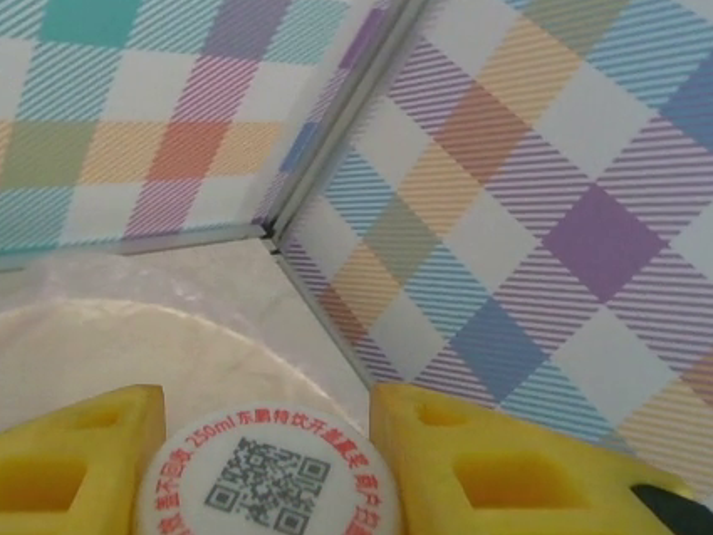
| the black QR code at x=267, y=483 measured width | 0.01 m. |
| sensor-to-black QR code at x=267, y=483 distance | 0.07 m. |
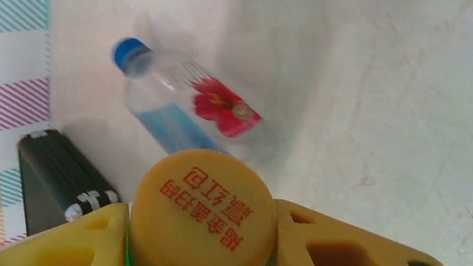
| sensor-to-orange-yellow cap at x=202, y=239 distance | 0.07 m. |
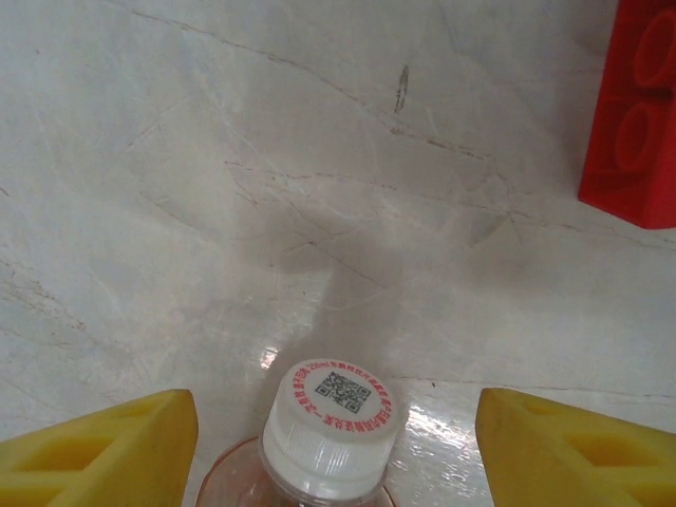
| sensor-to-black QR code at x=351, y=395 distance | 0.10 m. |
